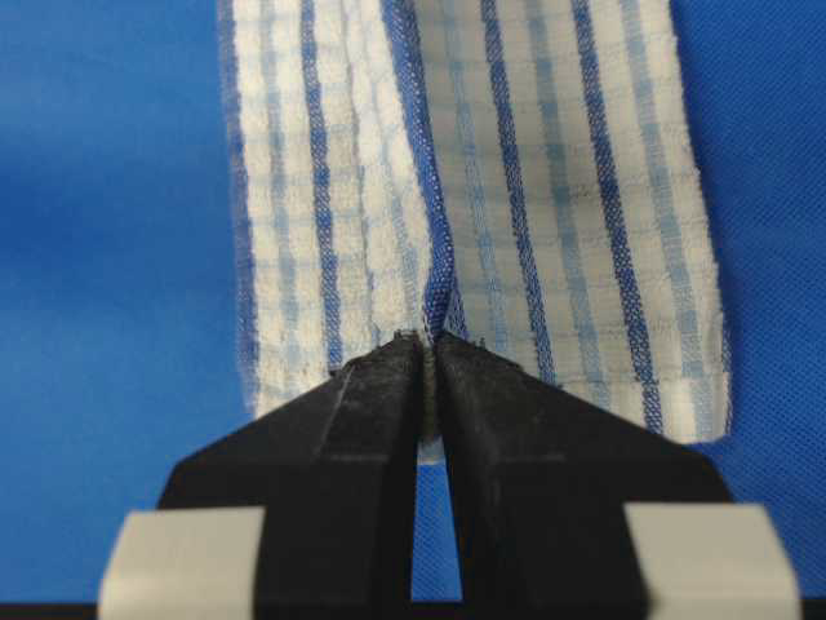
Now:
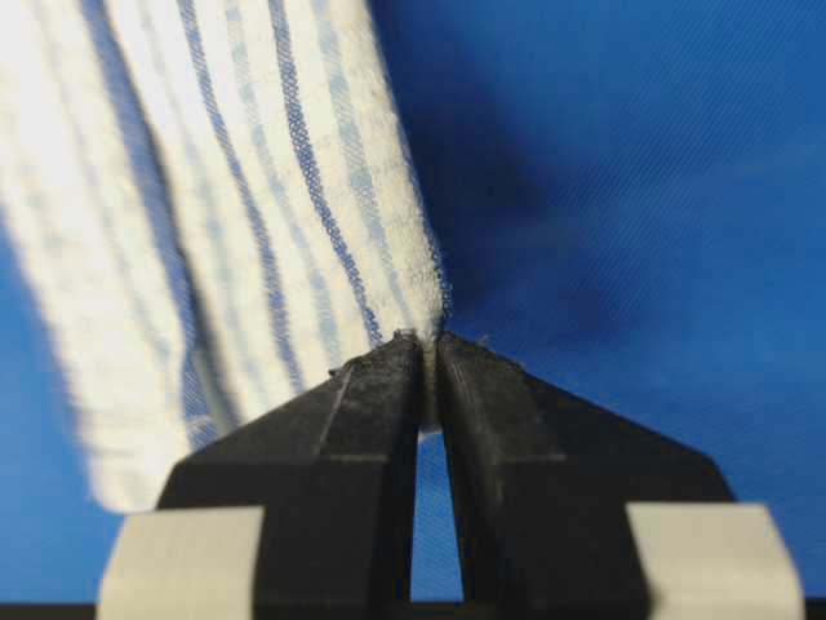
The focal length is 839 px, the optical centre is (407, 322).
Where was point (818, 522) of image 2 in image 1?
out of view
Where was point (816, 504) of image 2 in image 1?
out of view
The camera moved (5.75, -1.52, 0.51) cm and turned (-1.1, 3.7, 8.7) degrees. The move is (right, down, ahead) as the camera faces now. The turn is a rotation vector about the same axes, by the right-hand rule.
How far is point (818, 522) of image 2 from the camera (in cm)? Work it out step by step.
Match in image 1: out of view, so can't triangulate
Depth by eye: about 21.3 cm
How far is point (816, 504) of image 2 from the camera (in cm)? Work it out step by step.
Match in image 1: out of view, so can't triangulate
Depth by eye: about 21.3 cm
